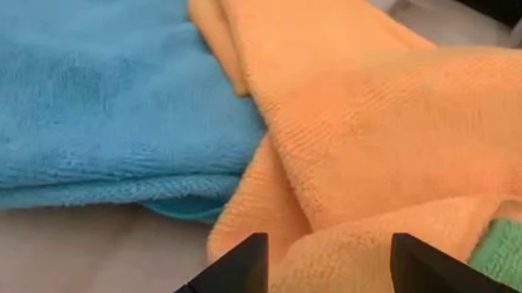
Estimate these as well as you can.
Lateral offset direction of the cloth located at column 97, row 117 relative to the TCP: left or right? Tell me briefly.
Left, I think.

Does the extended centerline of the gripper come within 30 mm of the orange towel located at column 428, row 140?
No

How far up or down in the gripper frame must the TCP shift to be aligned with the cloth located at column 97, row 117? Tell me briefly.
Around 24 mm up, I think.

how far ahead of the gripper tips is the cloth located at column 97, row 117 along its axis
Tell me briefly.
52 mm in the pointing direction.

